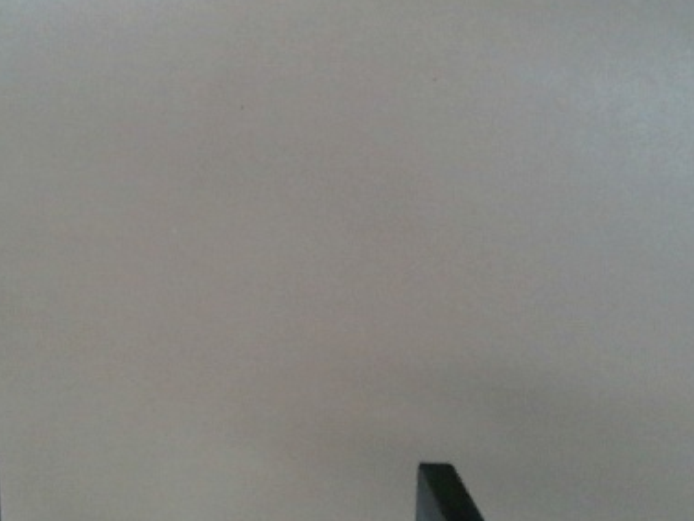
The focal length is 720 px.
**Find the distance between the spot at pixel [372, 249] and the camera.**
Depth: 58.6 centimeters.

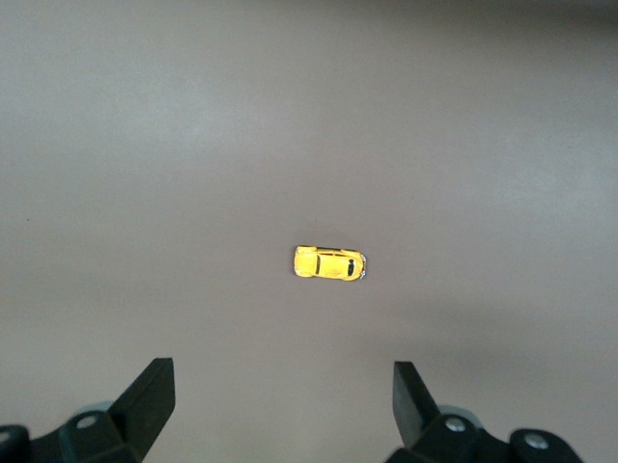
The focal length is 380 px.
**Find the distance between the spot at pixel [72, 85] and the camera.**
Depth: 58.4 centimeters.

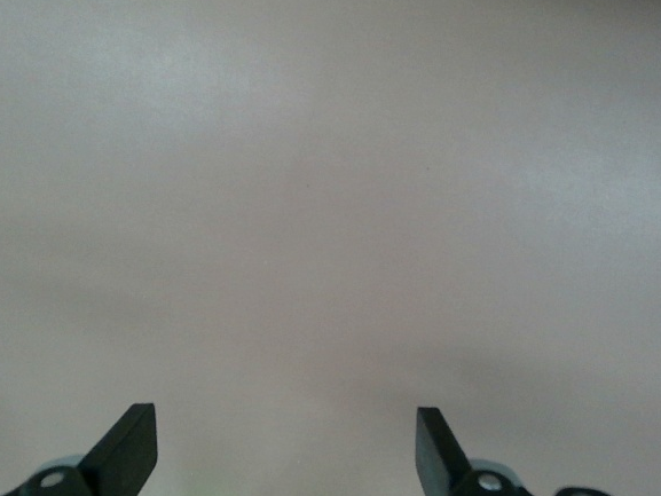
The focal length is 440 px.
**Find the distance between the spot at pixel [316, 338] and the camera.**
Depth: 59.2 centimeters.

